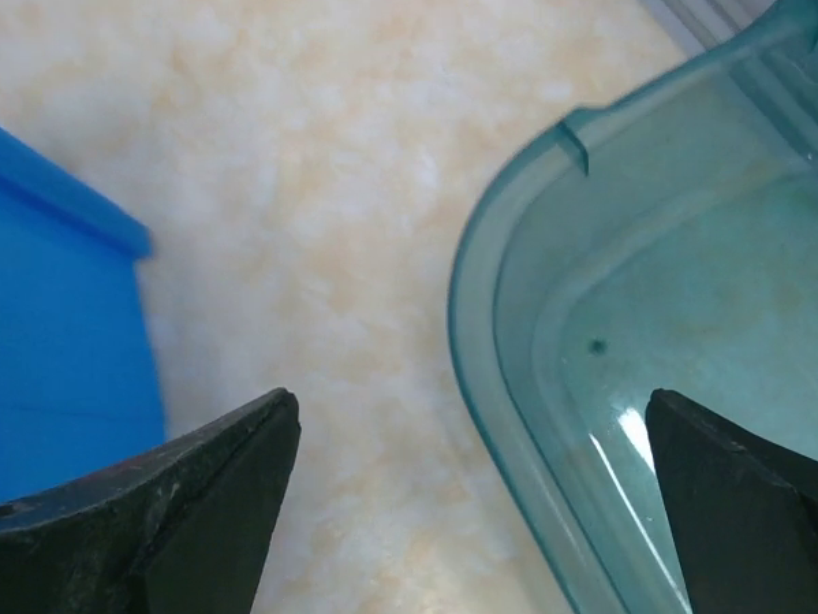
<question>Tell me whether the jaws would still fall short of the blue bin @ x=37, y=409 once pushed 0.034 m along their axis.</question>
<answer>no</answer>
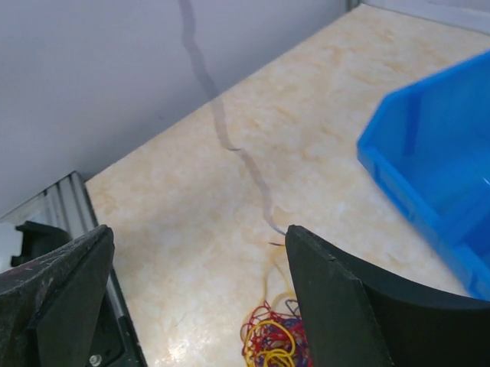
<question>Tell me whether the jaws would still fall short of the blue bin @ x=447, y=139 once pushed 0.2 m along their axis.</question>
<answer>yes</answer>
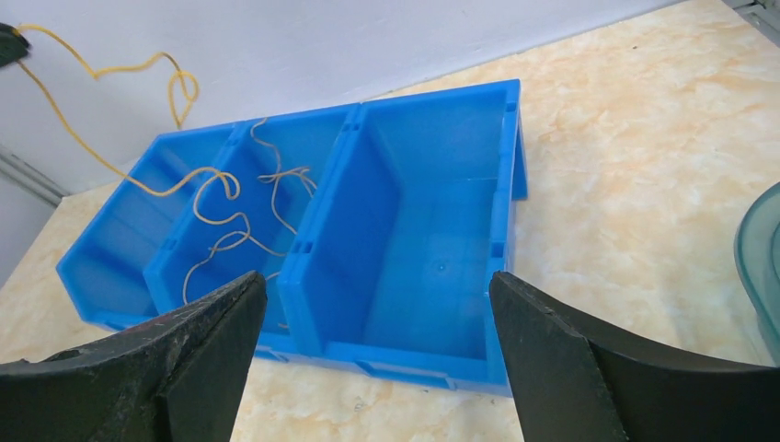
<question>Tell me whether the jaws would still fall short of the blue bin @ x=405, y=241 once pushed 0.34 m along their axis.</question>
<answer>no</answer>
